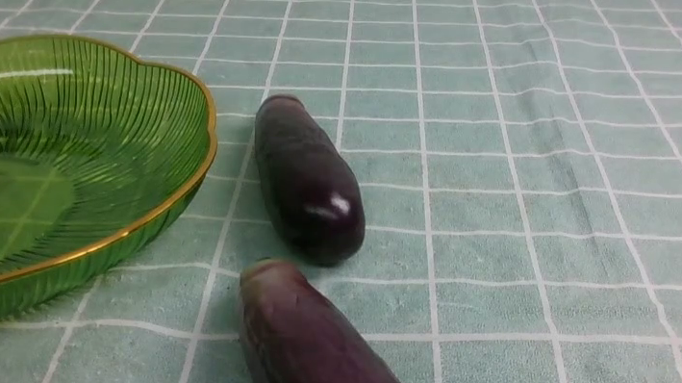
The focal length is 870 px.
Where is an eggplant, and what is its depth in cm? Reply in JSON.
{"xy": [308, 182], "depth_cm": 37.9}
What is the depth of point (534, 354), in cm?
34.4
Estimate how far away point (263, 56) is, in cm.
58.5
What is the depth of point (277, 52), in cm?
59.2
